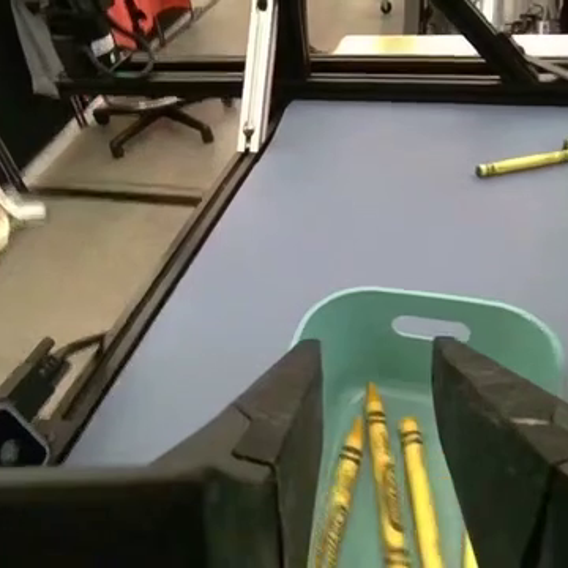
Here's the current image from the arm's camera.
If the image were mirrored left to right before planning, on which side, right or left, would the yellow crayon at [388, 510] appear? left
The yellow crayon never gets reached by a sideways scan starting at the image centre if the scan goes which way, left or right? left
